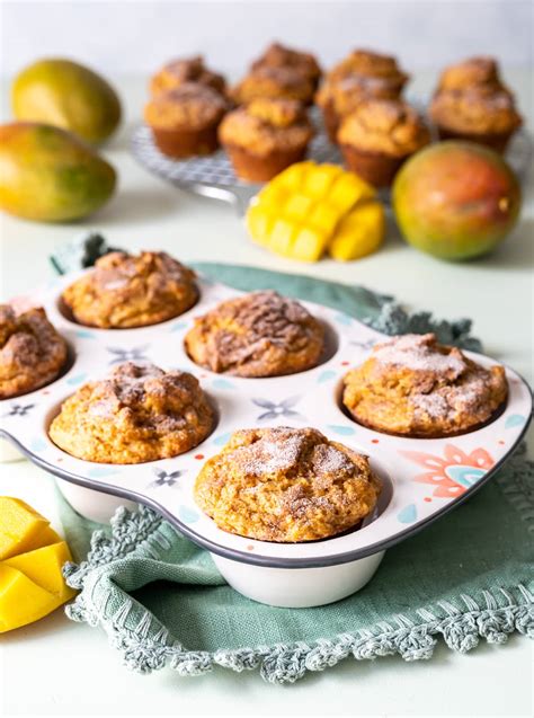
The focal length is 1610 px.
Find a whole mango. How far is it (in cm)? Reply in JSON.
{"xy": [455, 200], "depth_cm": 96.5}
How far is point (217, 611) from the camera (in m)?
0.720
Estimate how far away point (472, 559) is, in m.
0.742
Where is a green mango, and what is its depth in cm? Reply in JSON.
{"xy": [67, 98], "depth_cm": 116.7}
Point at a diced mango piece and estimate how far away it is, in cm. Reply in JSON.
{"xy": [317, 213], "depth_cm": 101.1}
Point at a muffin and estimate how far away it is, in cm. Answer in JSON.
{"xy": [286, 486], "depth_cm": 71.0}
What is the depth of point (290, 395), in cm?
79.0
